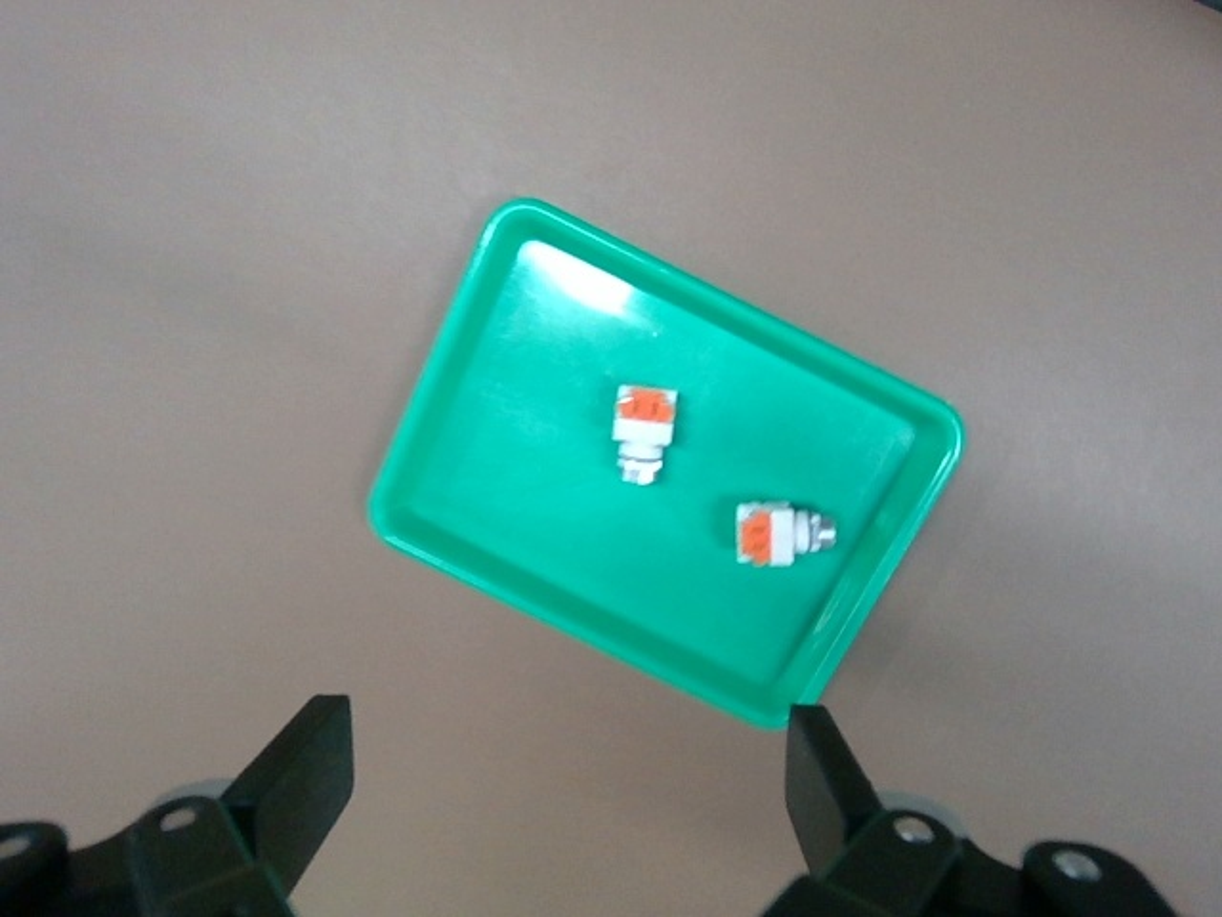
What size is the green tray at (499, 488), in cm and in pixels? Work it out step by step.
True size: about 33.6 cm
Edge pixels: (430, 356), (885, 582)
Size in the image = sqrt((885 - 430)^2 + (582 - 356)^2) = 508 px
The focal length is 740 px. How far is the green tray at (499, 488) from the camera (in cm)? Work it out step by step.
Depth = focal length * true size / size in the image = 740 * 33.6 / 508 = 48.9 cm
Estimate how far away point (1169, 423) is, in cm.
48.4
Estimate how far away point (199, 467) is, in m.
0.54
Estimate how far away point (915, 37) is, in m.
0.45
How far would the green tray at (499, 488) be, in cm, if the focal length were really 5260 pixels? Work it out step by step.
Depth = focal length * true size / size in the image = 5260 * 33.6 / 508 = 347.9 cm
